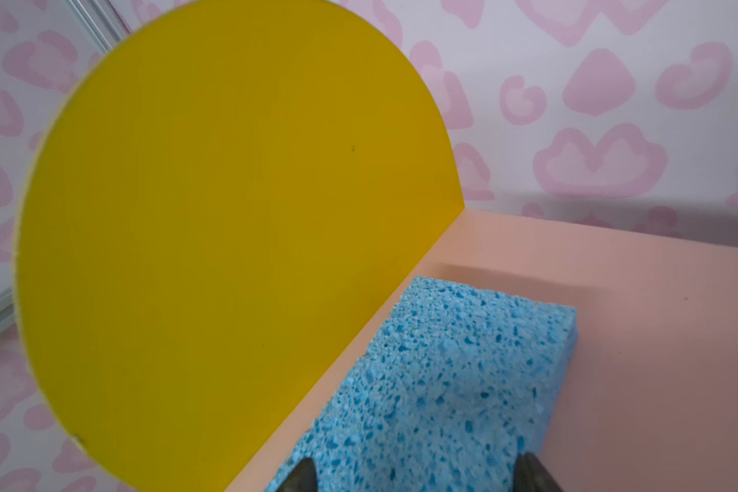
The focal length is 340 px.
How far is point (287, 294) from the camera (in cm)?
13.7
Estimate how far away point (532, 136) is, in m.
0.310
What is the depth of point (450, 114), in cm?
33.6
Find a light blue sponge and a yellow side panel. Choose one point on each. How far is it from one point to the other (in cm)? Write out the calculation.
Light blue sponge: at (437, 395), depth ≈ 11.4 cm
Yellow side panel: at (218, 210), depth ≈ 11.2 cm
Difference in the image plane ≈ 9.2 cm
Depth difference = 11.4 - 11.2 = 0.2 cm
Total distance = √(difference in the image plane² + depth difference²) = √(9.2² + 0.2²) = 9.2 cm
